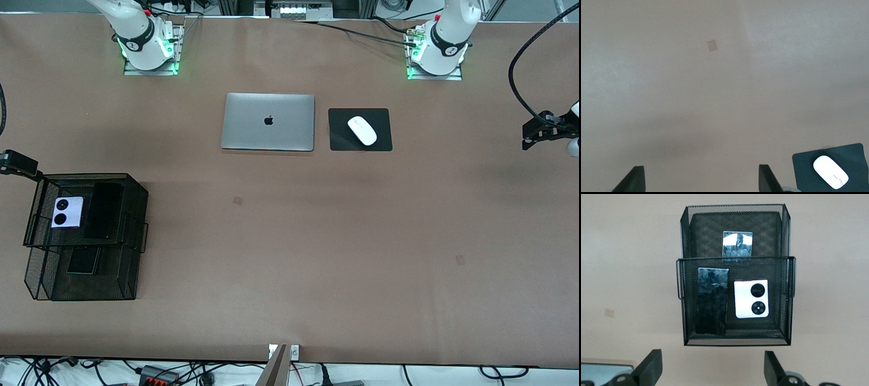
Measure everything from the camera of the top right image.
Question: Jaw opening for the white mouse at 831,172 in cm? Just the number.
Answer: 5.7

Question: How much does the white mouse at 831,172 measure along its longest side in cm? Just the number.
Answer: 11.0

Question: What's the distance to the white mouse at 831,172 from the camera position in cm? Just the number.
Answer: 54.7

